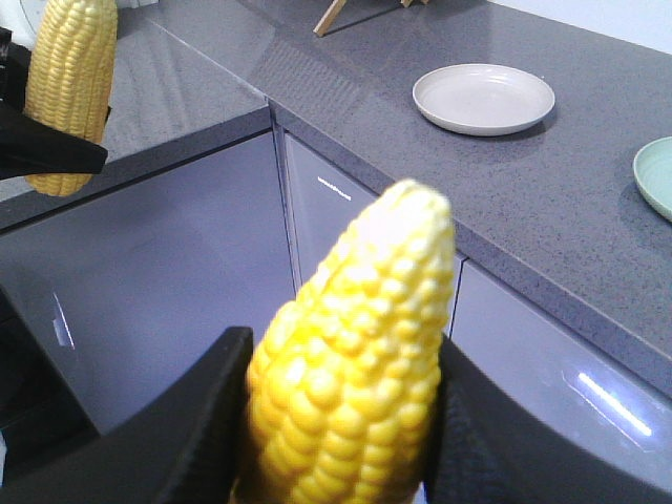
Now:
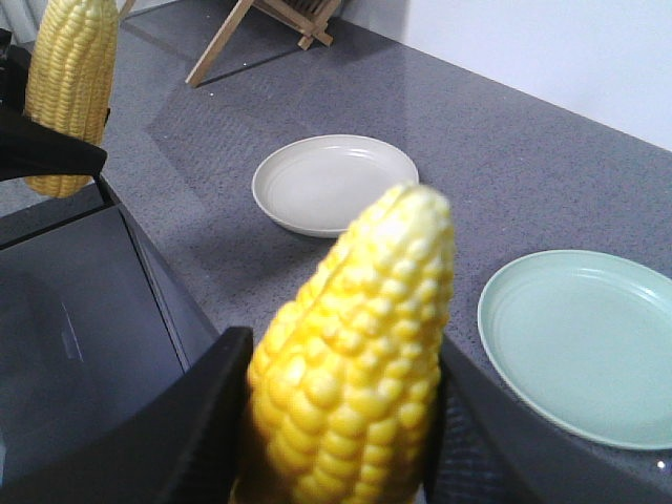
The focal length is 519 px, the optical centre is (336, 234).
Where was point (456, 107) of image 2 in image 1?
[557, 47]
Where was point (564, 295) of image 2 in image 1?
out of view
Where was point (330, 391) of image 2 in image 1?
moved
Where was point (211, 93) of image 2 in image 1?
[335, 41]
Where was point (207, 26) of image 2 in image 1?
out of view
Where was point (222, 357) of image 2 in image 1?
on the gripper
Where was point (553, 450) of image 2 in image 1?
on the gripper
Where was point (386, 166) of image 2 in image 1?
[515, 88]
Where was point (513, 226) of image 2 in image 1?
[635, 127]
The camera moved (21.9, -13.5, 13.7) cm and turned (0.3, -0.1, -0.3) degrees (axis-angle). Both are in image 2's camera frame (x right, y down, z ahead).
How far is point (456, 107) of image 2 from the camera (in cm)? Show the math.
Match in image 1: (557, 47)
Lens distortion: small
Without the rotation = (557, 47) rotated by (-0.3, 0.1, 0.3) degrees = (559, 51)
Shift in x = 559 − 456 = 103 px
Pixels from centre = 559 − 336 = 223 px
Depth = (focal length × move right − pixels from centre × move ahead) ÷ shift = (519 × 21.9 − 223 × 13.7) ÷ 103 = (11366.1 − 3055.1) ÷ 103 = 8311 ÷ 103 = 80.7 cm
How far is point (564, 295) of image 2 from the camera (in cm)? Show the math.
Match in image 1: out of view, so can't triangulate
Estimated depth ≈ 50.4 cm
